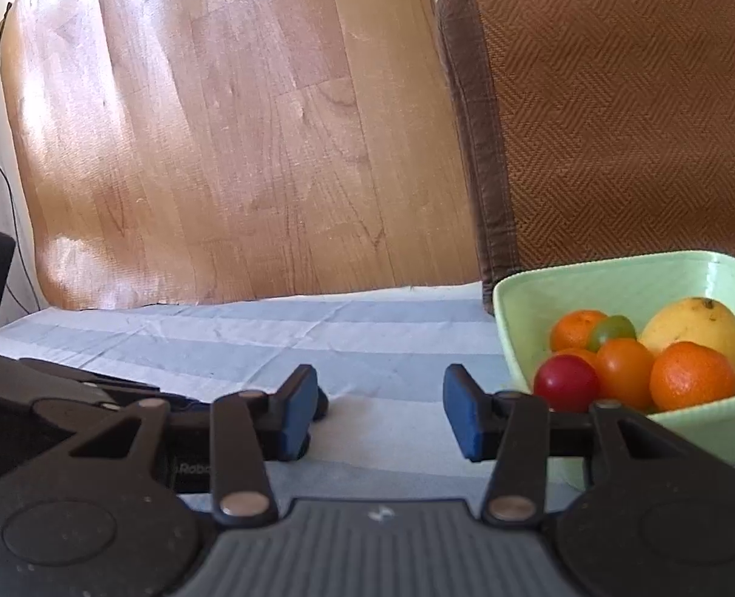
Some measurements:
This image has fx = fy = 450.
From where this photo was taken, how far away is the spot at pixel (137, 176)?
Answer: Approximately 21.1 in.
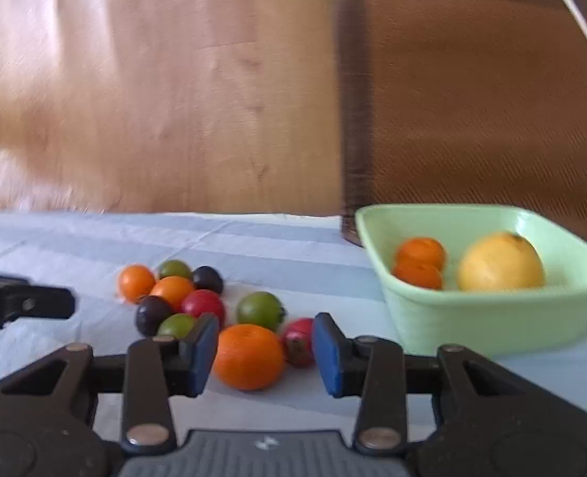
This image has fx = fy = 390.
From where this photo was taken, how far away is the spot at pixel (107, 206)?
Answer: Approximately 22.4 in.
